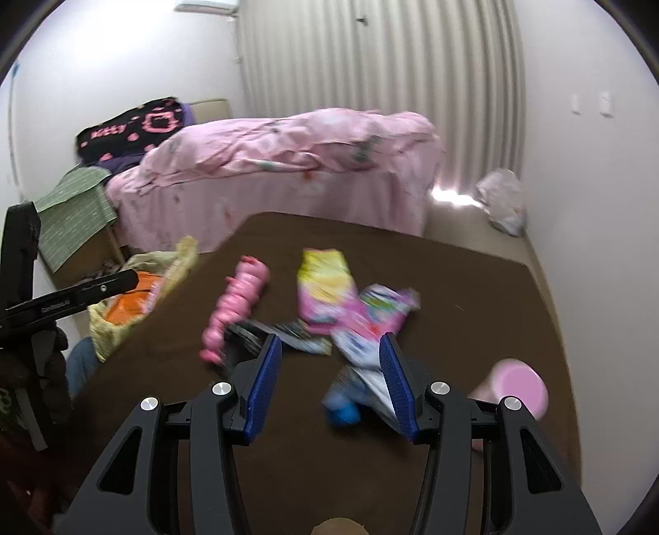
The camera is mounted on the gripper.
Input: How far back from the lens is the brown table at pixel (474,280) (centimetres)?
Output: That's 33.7 centimetres.
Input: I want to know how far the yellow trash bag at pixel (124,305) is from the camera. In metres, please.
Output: Its depth is about 0.337 metres.
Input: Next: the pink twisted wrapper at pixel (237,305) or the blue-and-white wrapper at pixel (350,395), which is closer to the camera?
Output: It looks like the blue-and-white wrapper is nearer.
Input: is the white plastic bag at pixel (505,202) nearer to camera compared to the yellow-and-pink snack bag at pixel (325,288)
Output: no
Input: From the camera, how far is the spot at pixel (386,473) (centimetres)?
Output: About 14.6 centimetres.
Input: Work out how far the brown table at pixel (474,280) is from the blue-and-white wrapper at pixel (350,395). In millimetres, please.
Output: Just about 272 millimetres.
